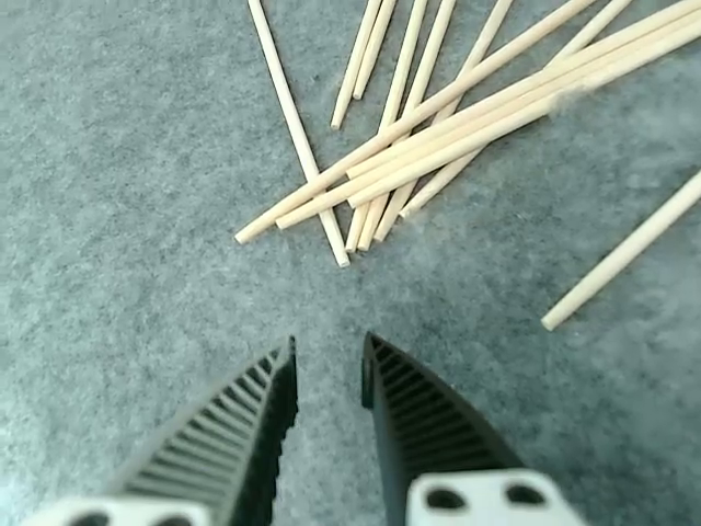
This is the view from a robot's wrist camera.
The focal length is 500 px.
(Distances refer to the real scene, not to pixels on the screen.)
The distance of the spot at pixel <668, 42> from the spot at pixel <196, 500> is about seven inches.
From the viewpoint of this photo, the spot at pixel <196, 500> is three inches away.
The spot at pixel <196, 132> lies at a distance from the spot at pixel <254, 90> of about one inch.
